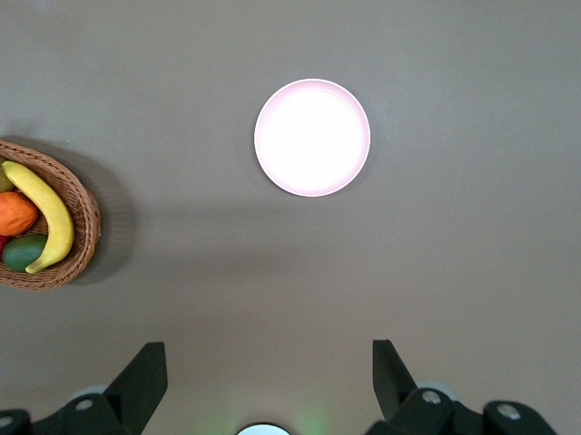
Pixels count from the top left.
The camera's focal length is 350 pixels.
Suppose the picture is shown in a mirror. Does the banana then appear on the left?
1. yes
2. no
2
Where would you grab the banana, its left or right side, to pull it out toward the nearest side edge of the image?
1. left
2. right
1
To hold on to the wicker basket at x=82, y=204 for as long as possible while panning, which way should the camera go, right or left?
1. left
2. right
1
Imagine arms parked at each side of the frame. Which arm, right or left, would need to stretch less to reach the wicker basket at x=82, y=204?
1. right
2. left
2
